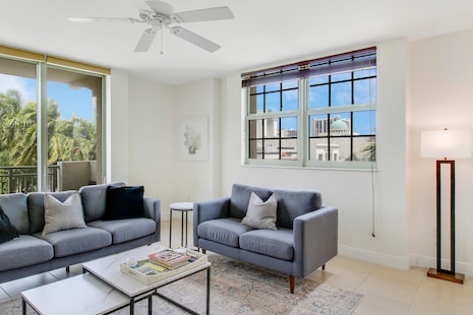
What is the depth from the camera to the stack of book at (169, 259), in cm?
233.6
